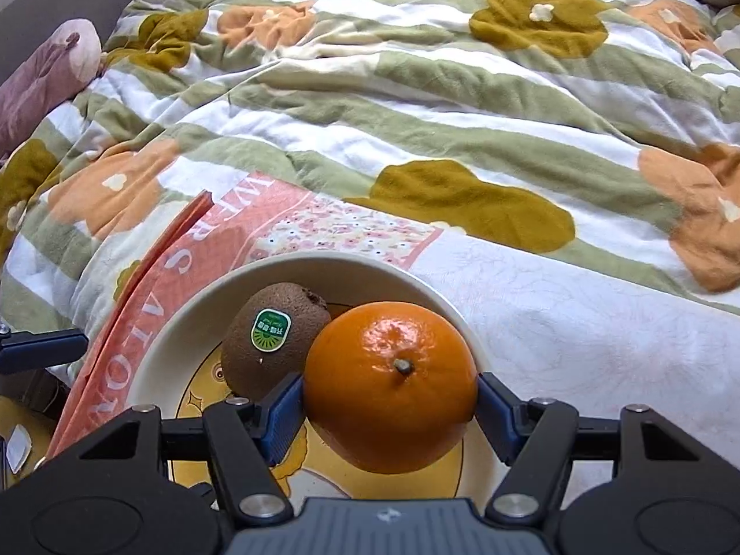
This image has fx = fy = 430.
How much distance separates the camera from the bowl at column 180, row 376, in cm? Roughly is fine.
Around 23 centimetres.
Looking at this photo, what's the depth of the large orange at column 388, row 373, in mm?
Somewhere near 118 millimetres.
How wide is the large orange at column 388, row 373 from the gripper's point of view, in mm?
That'd be about 52 millimetres.
